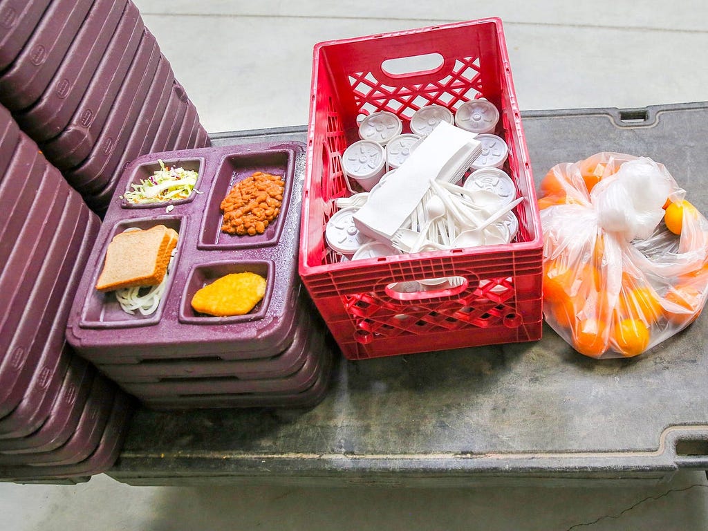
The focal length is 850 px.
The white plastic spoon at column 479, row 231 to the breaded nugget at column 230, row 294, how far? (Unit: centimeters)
34.6 cm

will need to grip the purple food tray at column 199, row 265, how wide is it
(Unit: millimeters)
315 mm

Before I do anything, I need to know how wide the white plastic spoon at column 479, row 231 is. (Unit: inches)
1.0 in

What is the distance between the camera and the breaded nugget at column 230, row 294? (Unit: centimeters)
113.3 cm

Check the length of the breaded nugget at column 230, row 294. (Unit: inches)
4.0 in

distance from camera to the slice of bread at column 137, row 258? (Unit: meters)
1.164 m

